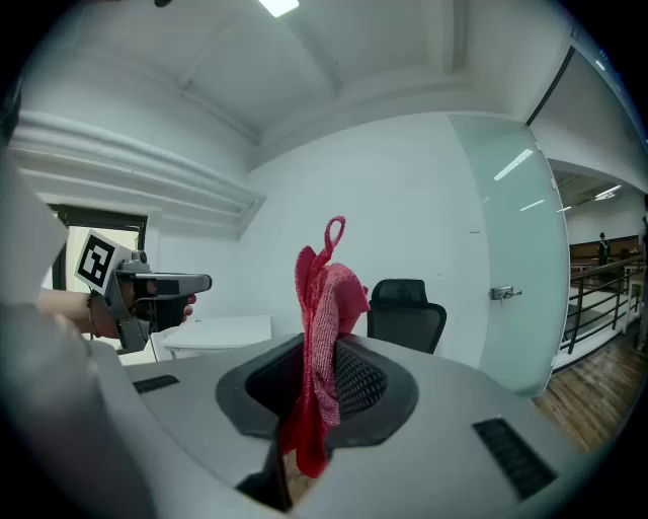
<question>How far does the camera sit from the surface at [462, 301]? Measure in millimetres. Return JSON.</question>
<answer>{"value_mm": 816}</answer>
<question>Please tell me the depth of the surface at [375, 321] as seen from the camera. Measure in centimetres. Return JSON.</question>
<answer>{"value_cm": 101.2}</answer>
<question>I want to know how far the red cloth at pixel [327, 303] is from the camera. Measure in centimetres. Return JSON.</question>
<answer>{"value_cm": 9.3}</answer>
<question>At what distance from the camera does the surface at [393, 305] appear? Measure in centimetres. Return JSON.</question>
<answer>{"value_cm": 87.9}</answer>
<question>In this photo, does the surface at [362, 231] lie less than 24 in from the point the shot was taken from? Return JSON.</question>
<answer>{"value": false}</answer>
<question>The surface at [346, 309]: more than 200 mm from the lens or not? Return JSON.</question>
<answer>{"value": false}</answer>
